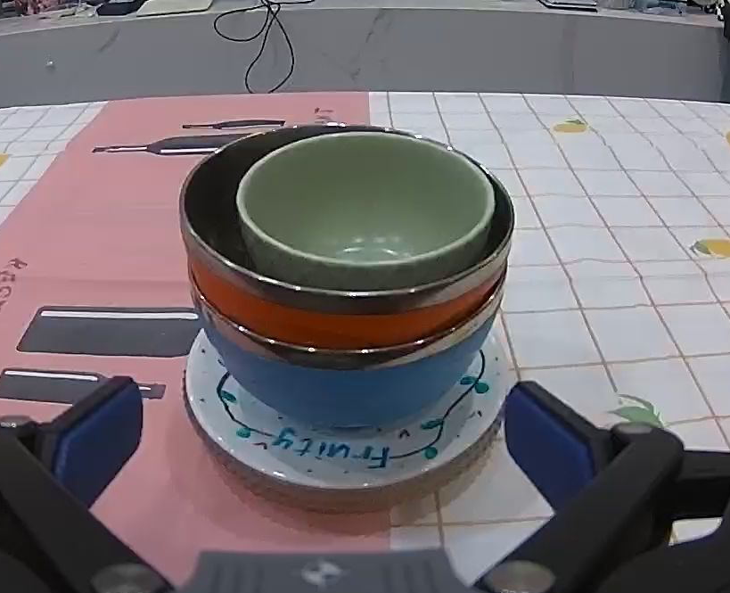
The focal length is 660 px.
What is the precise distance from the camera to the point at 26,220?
469 millimetres

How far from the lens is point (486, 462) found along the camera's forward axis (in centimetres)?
28.8

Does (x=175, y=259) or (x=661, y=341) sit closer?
(x=661, y=341)

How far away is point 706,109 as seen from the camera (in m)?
0.670

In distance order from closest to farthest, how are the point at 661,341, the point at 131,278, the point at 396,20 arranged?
the point at 661,341
the point at 131,278
the point at 396,20

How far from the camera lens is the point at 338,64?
1.585m

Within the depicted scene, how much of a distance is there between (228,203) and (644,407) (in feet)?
0.734

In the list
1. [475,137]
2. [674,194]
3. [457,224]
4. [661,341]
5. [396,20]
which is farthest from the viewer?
[396,20]

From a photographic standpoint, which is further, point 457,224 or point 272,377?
point 457,224

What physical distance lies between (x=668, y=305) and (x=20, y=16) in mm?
1993

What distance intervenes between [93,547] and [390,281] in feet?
0.531

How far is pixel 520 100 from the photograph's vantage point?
26.49 inches

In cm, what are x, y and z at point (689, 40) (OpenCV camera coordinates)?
(87.1, -65.1, 152.7)

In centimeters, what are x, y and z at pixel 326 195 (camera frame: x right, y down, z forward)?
(-1.6, -4.2, 27.8)

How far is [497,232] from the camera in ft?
0.772

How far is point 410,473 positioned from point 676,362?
0.176 meters

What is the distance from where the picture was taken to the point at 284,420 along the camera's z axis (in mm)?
286

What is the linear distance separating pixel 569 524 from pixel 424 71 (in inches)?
64.63

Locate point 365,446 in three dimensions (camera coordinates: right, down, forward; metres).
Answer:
(0.000, 0.062, 0.271)

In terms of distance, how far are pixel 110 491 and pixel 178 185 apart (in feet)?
0.978

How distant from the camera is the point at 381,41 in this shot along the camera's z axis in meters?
1.553

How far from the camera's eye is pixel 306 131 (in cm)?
28.4

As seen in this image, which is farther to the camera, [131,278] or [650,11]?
[650,11]
